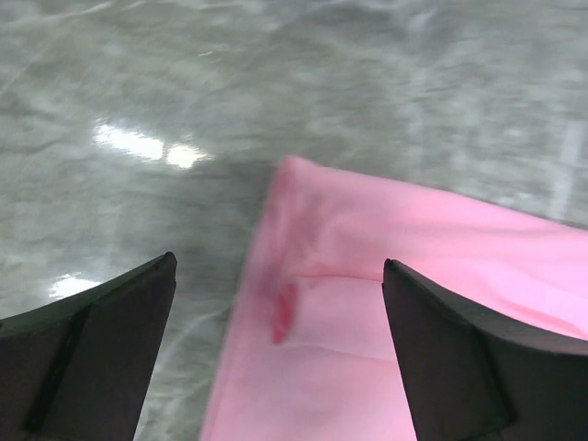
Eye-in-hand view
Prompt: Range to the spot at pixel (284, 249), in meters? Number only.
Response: 0.212

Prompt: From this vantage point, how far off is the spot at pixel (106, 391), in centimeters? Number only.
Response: 9.6

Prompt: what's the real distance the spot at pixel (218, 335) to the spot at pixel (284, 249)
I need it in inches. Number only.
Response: 2.5

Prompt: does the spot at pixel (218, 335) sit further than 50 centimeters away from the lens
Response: no

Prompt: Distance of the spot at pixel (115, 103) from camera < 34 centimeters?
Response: yes

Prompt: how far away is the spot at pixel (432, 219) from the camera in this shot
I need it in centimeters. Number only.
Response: 23.4

